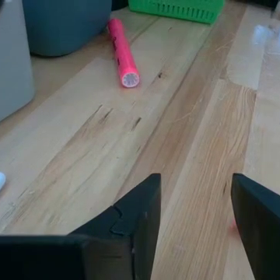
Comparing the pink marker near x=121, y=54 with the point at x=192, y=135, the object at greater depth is the pink marker near x=121, y=54.
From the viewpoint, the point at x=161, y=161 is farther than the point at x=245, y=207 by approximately 107 mm.
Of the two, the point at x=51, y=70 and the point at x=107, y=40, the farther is the point at x=107, y=40.
